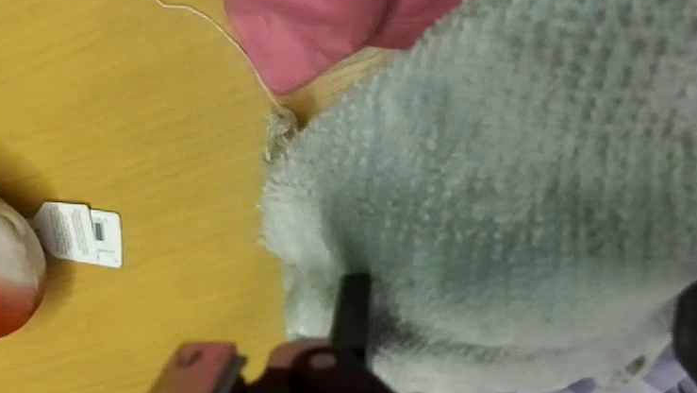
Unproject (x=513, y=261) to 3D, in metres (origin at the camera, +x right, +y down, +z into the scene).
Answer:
(0.036, 0.014, 0.147)

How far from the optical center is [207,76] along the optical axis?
1.138ft

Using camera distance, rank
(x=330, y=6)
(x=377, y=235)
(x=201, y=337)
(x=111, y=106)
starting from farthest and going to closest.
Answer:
1. (x=201, y=337)
2. (x=111, y=106)
3. (x=330, y=6)
4. (x=377, y=235)

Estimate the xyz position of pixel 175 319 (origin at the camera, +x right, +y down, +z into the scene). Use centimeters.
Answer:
(-9.7, 7.0, 39.8)

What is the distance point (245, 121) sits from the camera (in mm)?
350

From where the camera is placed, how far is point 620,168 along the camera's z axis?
0.451ft

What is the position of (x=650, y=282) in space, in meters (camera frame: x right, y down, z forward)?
(0.065, 0.019, 0.143)

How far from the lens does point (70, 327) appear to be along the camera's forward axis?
41.5cm

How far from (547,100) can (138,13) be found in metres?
0.258

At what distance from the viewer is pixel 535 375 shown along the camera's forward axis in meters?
0.165

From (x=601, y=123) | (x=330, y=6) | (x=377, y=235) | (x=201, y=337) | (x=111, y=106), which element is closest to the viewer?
(x=601, y=123)

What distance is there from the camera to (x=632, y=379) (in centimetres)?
17.6

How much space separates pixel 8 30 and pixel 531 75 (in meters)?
0.309

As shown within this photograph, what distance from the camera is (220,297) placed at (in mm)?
386

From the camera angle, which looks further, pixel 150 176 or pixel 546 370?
pixel 150 176

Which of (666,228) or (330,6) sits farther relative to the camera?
(330,6)

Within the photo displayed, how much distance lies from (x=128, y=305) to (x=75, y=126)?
0.338ft

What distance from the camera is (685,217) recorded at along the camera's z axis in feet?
0.447

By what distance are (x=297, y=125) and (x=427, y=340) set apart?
0.197 meters

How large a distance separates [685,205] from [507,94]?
0.043m

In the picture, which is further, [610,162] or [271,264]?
[271,264]

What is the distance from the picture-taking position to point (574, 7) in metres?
0.133

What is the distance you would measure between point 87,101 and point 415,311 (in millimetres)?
265
